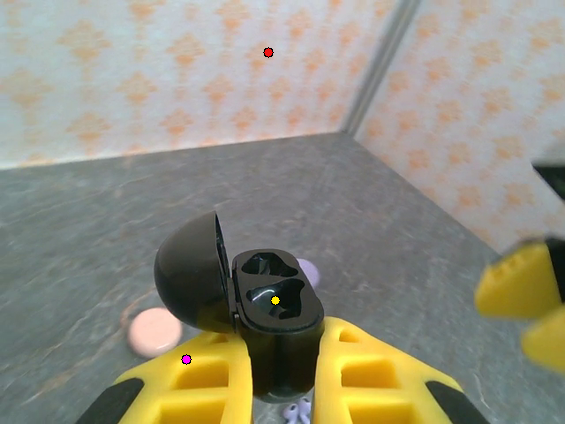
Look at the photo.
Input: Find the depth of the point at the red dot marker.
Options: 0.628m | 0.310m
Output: 0.628m
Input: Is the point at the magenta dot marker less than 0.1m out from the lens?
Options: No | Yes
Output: Yes
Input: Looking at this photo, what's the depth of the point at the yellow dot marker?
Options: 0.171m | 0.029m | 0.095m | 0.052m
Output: 0.095m
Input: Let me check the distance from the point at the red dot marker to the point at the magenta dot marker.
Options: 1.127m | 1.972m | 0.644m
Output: 0.644m
